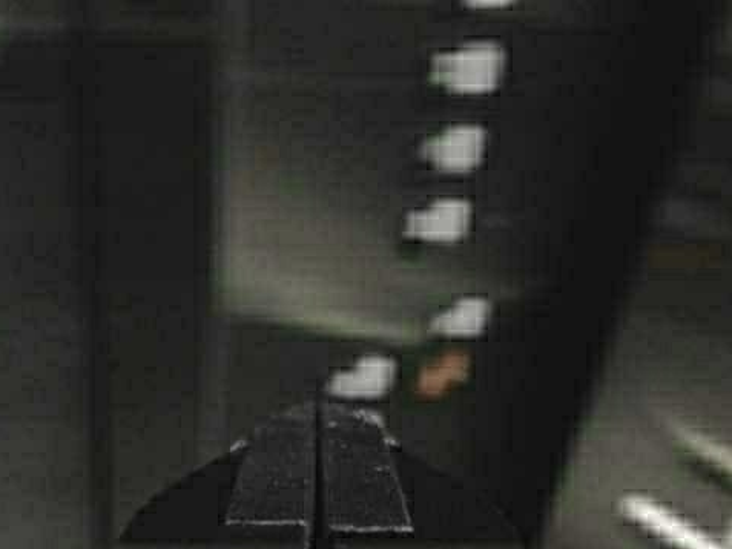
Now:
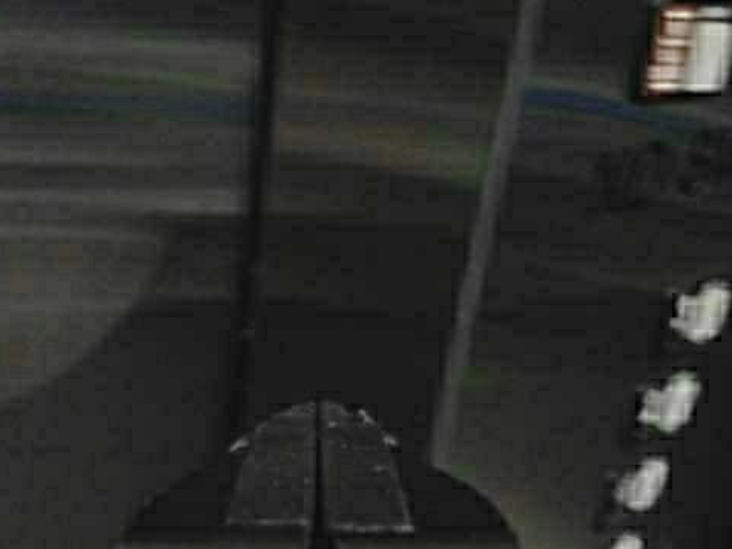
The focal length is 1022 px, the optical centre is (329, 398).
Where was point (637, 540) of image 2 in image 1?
[463, 202]
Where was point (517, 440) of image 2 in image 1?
[306, 78]
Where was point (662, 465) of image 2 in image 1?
[475, 132]
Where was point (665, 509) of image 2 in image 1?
[485, 179]
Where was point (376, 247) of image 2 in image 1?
out of view
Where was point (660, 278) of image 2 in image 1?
out of view
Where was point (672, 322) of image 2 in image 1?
out of view
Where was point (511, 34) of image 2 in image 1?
out of view
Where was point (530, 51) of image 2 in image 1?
out of view
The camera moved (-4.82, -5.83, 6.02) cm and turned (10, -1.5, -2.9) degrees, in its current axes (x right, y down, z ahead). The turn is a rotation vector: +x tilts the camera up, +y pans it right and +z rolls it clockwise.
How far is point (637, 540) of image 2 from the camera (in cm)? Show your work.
In image 1: (463, 202)
Lens distortion: small
Corrected for the turn = (463, 202) rotated by (-10, 1.5, 2.9) degrees = (493, 390)
Disparity in y = 390 − 540 = -150 px
Pixels from centre = 390 − 398 = -8 px
Depth = (focal length × move down − pixels from centre × move ahead) / disparity = (1022 × (-5.83) − (-8) × 6.02) / (-150) = (-5958.26 − (-48.16)) / (-150) = -5910.1 / (-150) = 39.4 cm
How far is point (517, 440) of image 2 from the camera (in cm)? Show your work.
In image 1: (306, 78)
Lens distortion: small
Corrected for the turn = (306, 78) rotated by (-10, 1.5, 2.9) degrees = (344, 265)
Disparity in y = 265 − 440 = -175 px
Pixels from centre = 265 − 398 = -133 px
Depth = (focal length × move down − pixels from centre × move ahead) / disparity = (1022 × (-5.83) − (-133) × 6.02) / (-175) = (-5958.26 − (-800.66)) / (-175) = -5157.6 / (-175) = 29.5 cm
